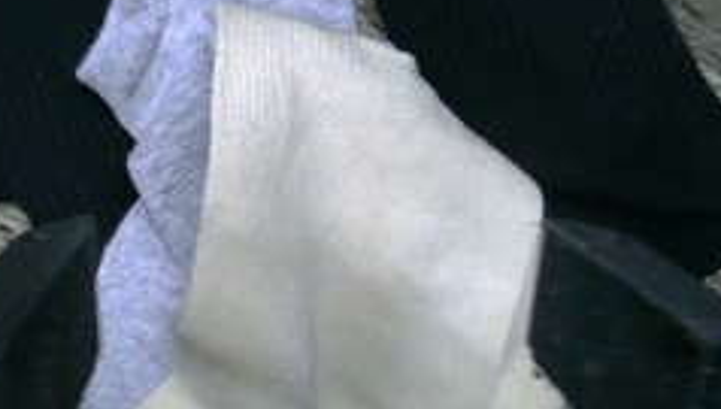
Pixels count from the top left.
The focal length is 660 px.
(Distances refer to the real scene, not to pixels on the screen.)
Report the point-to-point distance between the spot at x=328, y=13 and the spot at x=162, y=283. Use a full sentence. Measured in 3D, the distance from the spot at x=328, y=13 to the spot at x=162, y=283 is 8.3cm.
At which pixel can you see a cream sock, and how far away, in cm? x=340, y=368, 14.6cm
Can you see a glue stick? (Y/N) N
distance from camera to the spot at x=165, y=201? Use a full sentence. The spot at x=165, y=201 appears at a camera distance of 14.6cm.
